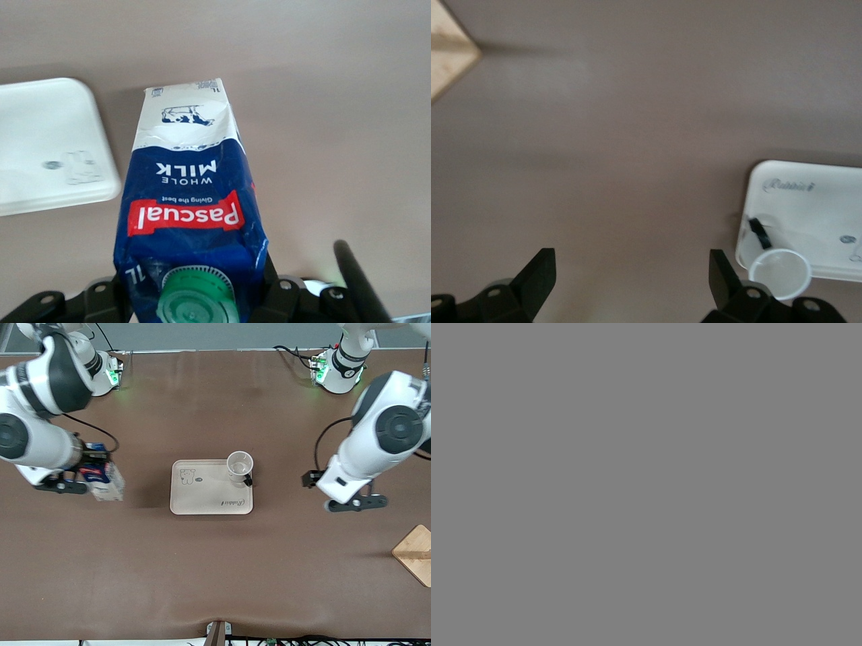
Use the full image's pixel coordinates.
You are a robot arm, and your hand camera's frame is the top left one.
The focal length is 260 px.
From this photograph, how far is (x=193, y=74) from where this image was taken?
1.336 feet

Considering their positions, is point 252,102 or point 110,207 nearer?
point 252,102

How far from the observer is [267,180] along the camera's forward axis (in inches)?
20.02

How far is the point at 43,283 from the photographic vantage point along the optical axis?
0.575 meters

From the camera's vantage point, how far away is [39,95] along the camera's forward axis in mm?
394

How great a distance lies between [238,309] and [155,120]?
138mm

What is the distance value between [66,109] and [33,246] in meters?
0.314

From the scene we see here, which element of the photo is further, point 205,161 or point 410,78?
point 410,78

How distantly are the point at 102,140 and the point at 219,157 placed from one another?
33.6 centimetres

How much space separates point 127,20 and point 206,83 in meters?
0.200

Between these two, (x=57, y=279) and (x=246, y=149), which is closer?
(x=246, y=149)

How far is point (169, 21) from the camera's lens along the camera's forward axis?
372 mm

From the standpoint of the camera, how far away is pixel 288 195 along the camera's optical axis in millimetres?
530

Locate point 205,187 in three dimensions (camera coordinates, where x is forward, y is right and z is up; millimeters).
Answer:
(142, -6, -14)

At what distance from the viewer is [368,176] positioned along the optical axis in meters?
0.526

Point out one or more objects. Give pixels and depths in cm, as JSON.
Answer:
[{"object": "tray", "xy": [47, 154], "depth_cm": 43.7}]

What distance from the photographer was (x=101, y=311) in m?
0.092

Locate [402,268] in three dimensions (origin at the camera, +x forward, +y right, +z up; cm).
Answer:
(67.0, 48.1, -27.6)
